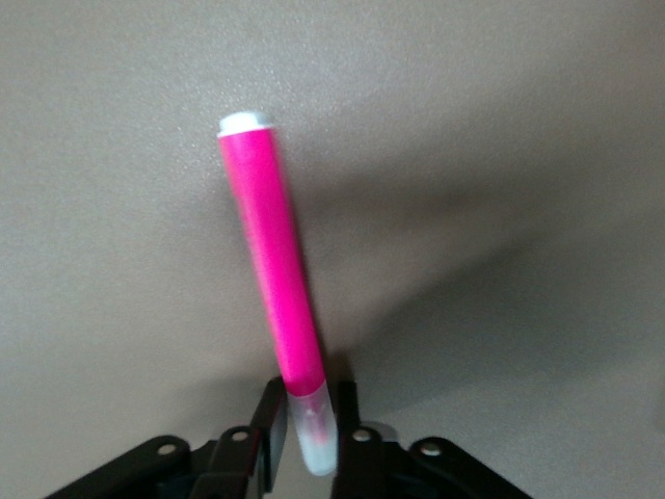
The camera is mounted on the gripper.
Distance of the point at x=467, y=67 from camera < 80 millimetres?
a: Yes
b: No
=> b: No
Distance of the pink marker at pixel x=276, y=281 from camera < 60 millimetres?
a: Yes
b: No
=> b: No
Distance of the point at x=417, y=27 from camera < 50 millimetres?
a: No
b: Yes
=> a: No
